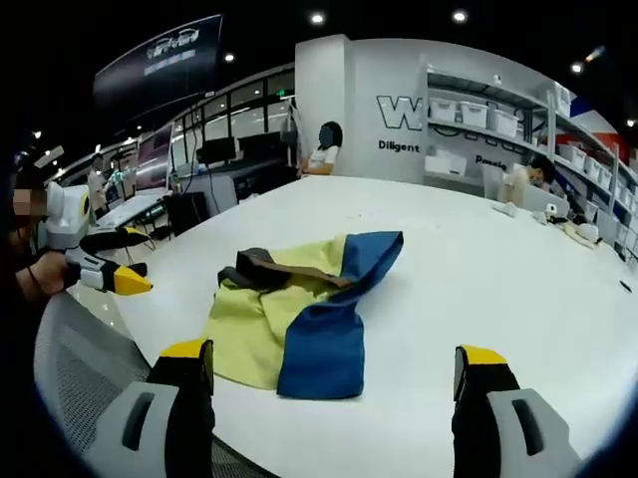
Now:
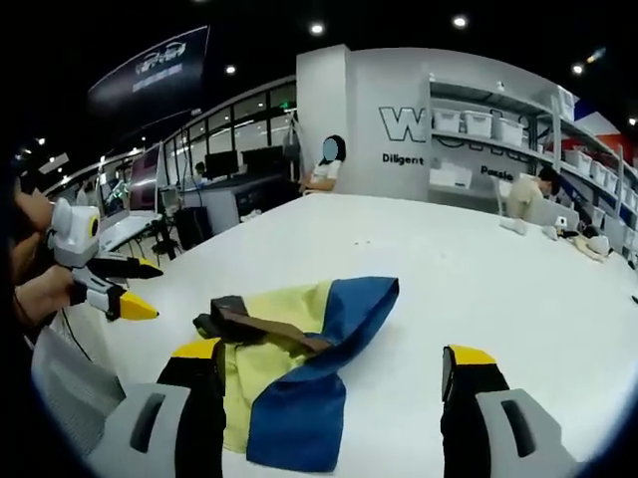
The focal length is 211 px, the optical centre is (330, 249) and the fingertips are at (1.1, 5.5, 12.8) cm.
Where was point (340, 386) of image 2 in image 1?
[358, 320]
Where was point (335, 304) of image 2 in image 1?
[351, 251]
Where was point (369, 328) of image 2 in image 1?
[380, 269]
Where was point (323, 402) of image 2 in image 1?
[347, 330]
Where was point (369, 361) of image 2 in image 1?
[380, 302]
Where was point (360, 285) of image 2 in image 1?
[371, 237]
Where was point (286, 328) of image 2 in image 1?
[310, 270]
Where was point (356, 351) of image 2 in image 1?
[371, 286]
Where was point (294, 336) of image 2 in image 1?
[318, 275]
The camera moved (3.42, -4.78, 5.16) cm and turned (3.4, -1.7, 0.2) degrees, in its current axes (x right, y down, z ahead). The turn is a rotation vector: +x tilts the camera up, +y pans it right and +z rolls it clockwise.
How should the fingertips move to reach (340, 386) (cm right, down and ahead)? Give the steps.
In image 1: (358, 320)
Lens distortion: too large to triangulate
Estimated depth ≈ 20.2 cm
Right of the camera ≈ 1.2 cm
Down from the camera ≈ 15.6 cm
From the fingertips = (right, down, depth) - fingertips = (1.2, 15.6, 20.2) - (1.1, 5.5, 12.8) = (0.1, 10.1, 7.4) cm
Between the fingers? no
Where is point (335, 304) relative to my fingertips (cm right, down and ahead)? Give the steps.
In image 1: (351, 251)
Lens distortion: small
With the camera's turn undone = (351, 251) rotated by (-3.4, 1.7, -0.2) degrees = (357, 263)
Shift in y = 263 - 304 = -41 px
Pixels from centre = 263 - 249 = 14 px
Depth = (focal length * move down - pixels from centre * move ahead) / shift = (211 * (-4.78) - 14 * 5.16) / (-41) = (-1008.58 - 72.24) / (-41) = -1080.82 / (-41) = 26.4 cm
Right of the camera ≈ 0.7 cm
Down from the camera ≈ 7.0 cm
From the fingertips = (right, down, depth) - fingertips = (0.7, 7.0, 26.4) - (1.1, 5.5, 12.8) = (-0.4, 1.5, 13.6) cm
Between the fingers? no
